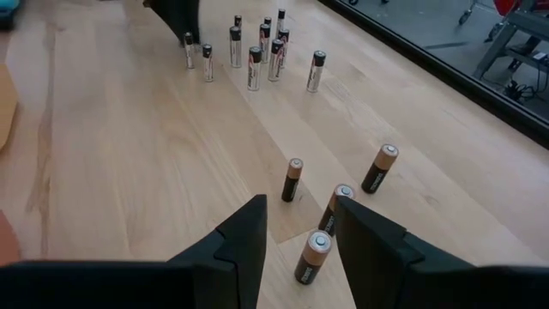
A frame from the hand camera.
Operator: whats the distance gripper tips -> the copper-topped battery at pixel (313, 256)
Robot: Estimated at 5.5 cm.
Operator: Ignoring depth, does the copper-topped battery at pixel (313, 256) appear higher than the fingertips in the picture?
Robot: No.
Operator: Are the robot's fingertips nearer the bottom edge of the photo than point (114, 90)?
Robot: Yes.
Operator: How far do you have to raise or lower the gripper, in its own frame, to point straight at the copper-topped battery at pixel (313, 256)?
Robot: You'd move 4.7 cm down.
